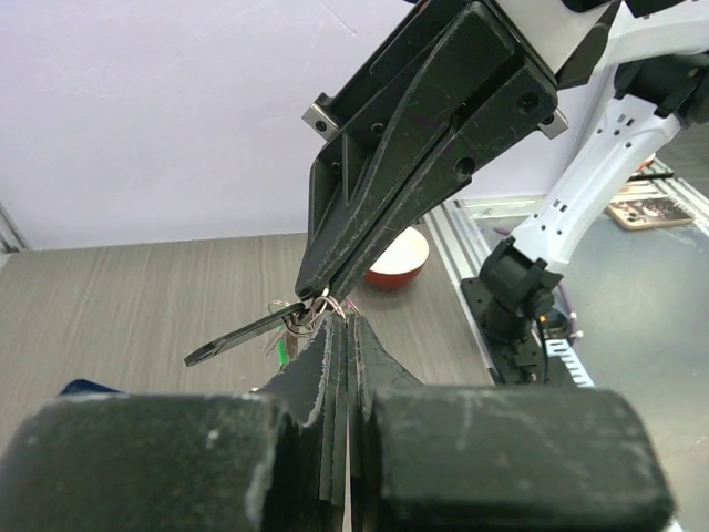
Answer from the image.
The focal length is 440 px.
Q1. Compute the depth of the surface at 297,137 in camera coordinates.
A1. I'd say 27.6 inches.

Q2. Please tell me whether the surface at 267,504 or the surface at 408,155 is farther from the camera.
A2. I'd go with the surface at 408,155.

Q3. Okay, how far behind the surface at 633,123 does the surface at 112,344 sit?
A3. Around 5.9 inches deeper.

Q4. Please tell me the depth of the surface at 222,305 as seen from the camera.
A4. Close to 25.2 inches.

